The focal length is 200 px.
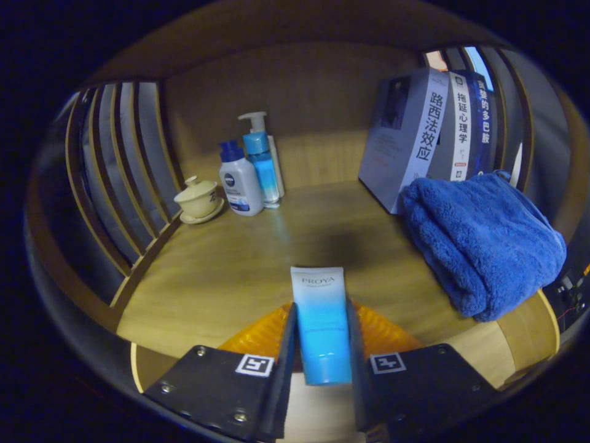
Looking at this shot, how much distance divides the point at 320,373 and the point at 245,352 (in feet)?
0.15

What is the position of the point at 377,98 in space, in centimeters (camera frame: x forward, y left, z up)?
(28.3, -13.8, 26.4)

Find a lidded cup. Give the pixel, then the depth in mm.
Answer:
(196,198), 299 mm

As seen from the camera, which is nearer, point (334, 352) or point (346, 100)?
point (334, 352)

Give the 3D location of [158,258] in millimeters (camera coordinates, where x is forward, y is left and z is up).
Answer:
(262, 220, -63)

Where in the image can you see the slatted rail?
[110,184]

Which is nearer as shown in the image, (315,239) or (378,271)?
(378,271)

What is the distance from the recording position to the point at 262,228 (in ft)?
0.93

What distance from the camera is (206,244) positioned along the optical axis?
0.27m

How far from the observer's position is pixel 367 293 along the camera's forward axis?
0.16 m

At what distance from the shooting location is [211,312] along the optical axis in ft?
0.55

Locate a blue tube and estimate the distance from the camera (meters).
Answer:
(319, 320), 0.119 meters

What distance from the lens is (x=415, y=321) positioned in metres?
0.12

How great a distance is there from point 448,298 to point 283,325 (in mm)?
140

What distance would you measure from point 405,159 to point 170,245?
377 millimetres

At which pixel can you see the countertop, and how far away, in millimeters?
[222,271], 219 millimeters

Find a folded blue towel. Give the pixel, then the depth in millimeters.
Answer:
(479, 246), 99 millimeters

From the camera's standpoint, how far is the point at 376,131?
296 millimetres

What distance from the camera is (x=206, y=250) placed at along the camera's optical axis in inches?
10.31

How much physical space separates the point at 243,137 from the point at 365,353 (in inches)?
12.39

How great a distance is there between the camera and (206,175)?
0.38 m

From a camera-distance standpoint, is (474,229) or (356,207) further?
(356,207)
